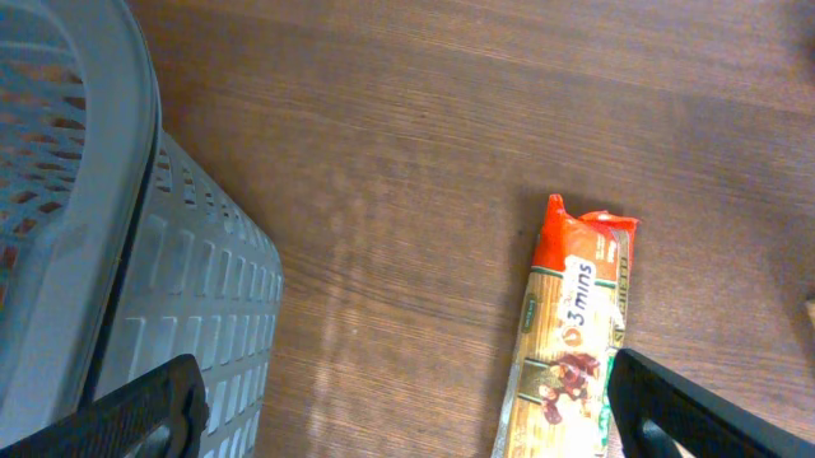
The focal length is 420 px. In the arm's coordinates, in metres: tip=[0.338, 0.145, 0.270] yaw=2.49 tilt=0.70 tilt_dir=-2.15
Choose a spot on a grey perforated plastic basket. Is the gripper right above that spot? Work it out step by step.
Grey perforated plastic basket: at (85, 267)
Spot straight below the gripper: (425, 343)
Error right in the image ≈ -0.090 m
Error up in the image ≈ 0.026 m
Image right, in the arm's axes = (cos(yaw), sin(yaw)) = (cos(2.49), sin(2.49)) = (-0.795, 0.606)
Image up, in the arm's axes = (-sin(yaw), cos(yaw)) = (-0.606, -0.795)
Move = error right × image right + error up × image up = -0.090 × (-0.795, 0.606) + 0.026 × (-0.606, -0.795) = (0.056, -0.075) m
Goal = tip + move = (0.338, 0.145) + (0.056, -0.075) = (0.394, 0.070) m
Distance to move = √(0.056² + (-0.075)²) = 0.094 m
Lined up (within 0.02 m)? 0.094 ≥ 0.02, so no
